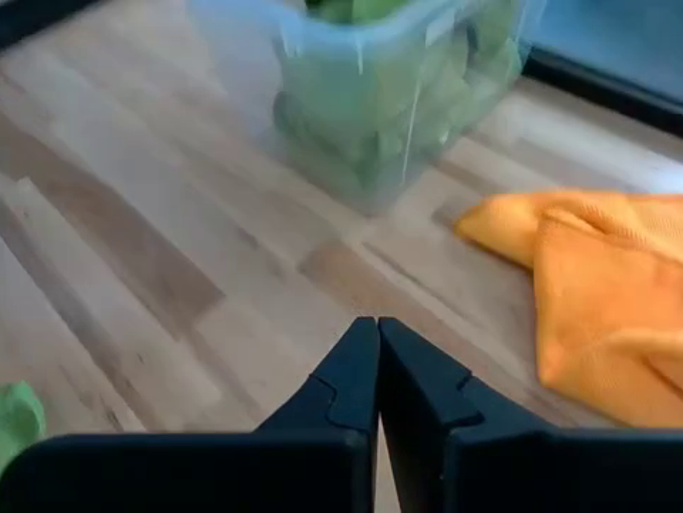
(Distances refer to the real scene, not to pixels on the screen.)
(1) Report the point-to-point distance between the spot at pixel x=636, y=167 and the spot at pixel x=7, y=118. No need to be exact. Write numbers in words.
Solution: Fifty-six centimetres.
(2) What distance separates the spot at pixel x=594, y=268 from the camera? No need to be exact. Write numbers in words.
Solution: Twenty-seven centimetres.
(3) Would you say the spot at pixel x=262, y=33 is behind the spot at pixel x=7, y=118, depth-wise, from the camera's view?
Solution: Nope.
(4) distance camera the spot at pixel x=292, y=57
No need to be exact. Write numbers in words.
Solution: Twenty-five centimetres.
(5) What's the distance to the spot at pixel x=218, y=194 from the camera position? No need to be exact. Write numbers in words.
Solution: Thirty-six centimetres.
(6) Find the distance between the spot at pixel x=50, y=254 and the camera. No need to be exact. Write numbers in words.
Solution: Thirty-five centimetres.
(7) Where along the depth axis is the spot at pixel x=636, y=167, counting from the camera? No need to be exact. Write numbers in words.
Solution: Thirty-four centimetres.
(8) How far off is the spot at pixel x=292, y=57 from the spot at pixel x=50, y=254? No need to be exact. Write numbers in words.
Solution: Twenty-four centimetres.
